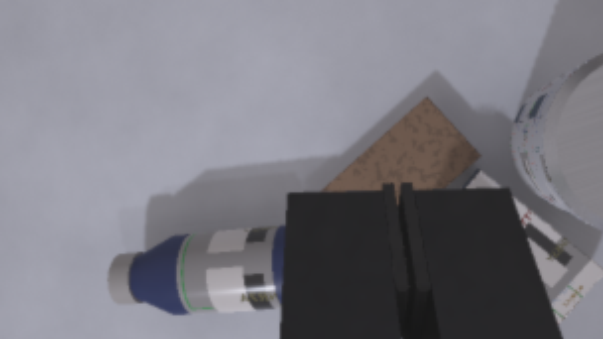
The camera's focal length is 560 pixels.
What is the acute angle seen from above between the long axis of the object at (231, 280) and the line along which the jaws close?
5 degrees.
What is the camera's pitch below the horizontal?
76 degrees.
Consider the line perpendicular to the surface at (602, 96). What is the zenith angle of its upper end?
0 degrees.
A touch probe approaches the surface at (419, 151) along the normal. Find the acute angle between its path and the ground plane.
90 degrees.
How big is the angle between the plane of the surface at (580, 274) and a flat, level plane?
0 degrees.
